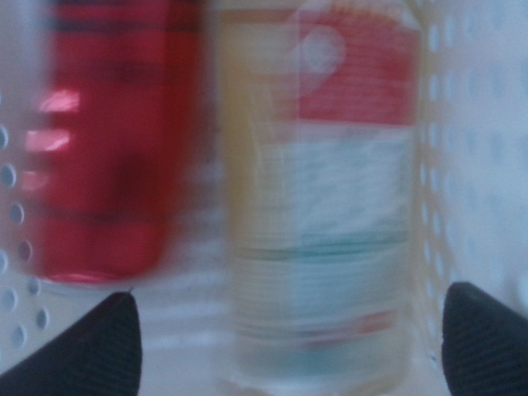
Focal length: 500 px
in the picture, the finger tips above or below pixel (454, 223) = below
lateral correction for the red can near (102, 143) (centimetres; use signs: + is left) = +6.7
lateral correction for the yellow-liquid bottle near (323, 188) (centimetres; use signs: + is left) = -1.5
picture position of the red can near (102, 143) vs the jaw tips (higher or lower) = higher
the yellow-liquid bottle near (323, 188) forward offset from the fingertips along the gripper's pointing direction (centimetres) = 7.8
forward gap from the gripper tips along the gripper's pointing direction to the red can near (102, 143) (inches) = 3.1
